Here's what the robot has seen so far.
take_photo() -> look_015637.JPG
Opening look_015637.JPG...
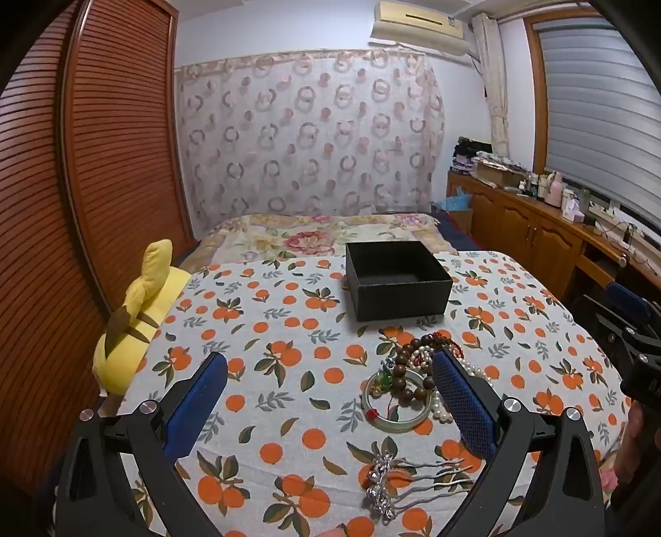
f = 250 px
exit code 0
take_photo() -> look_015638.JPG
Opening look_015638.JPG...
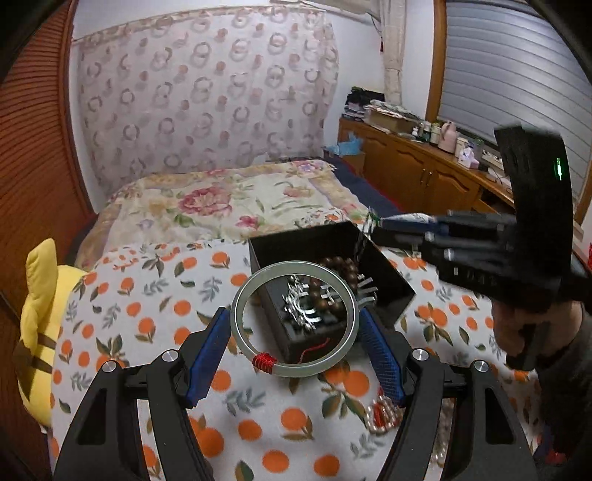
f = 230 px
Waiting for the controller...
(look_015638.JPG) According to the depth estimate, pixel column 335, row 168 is 132.3 cm from the camera.
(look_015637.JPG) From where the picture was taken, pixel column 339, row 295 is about 38.1 cm away.
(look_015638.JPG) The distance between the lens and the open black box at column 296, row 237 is 25.6 cm.
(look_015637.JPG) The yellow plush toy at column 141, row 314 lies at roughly 46.3 cm from the camera.
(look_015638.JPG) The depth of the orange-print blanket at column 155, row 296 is 23.3 cm.
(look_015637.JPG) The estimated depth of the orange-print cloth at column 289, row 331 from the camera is 31.5 cm.
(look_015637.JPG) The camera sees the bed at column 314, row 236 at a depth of 131.2 cm.
